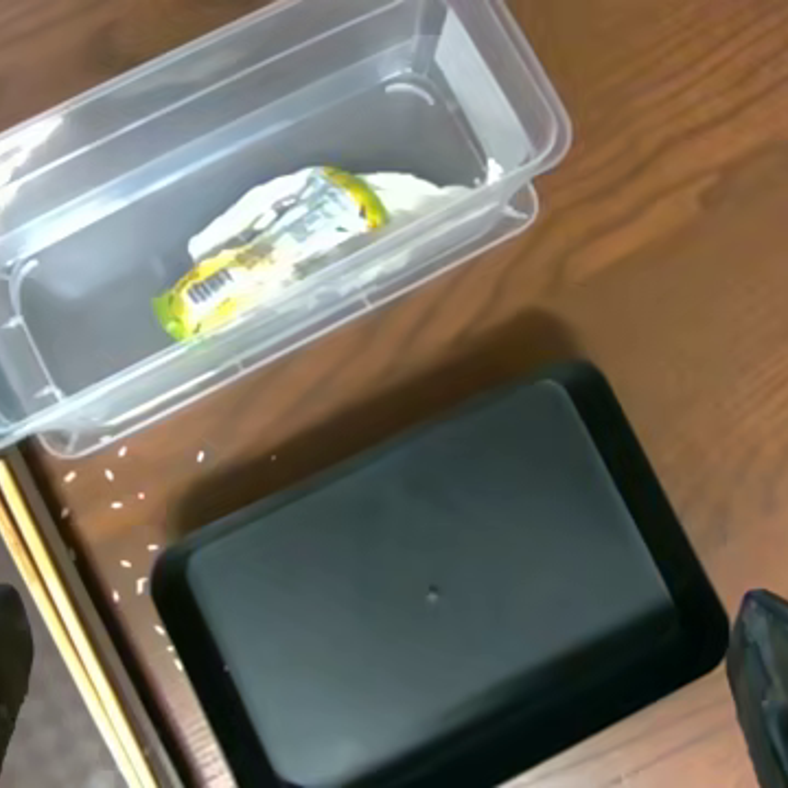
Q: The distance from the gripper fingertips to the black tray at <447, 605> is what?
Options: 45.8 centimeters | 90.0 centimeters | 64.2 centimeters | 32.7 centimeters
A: 32.7 centimeters
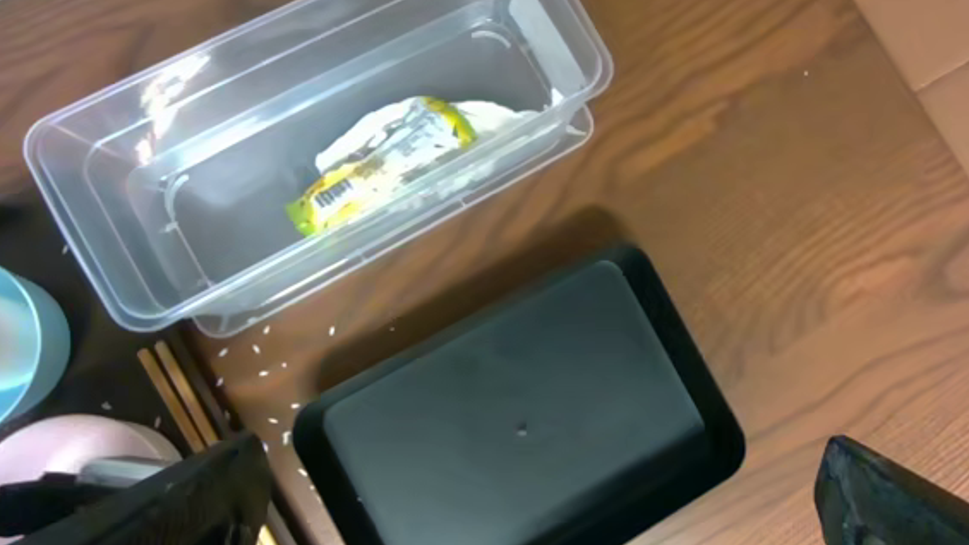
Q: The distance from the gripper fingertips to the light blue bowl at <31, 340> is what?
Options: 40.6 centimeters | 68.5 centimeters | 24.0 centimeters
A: 40.6 centimeters
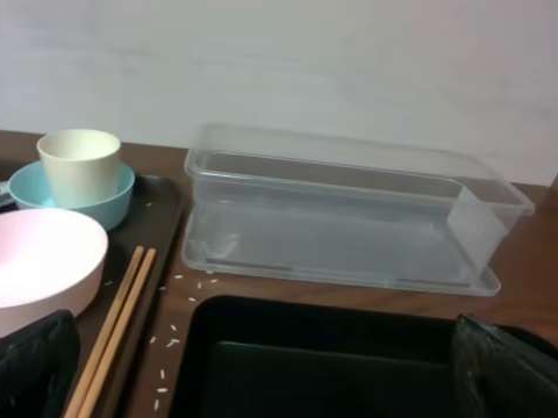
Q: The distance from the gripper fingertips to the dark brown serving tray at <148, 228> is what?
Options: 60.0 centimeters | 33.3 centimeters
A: 33.3 centimeters
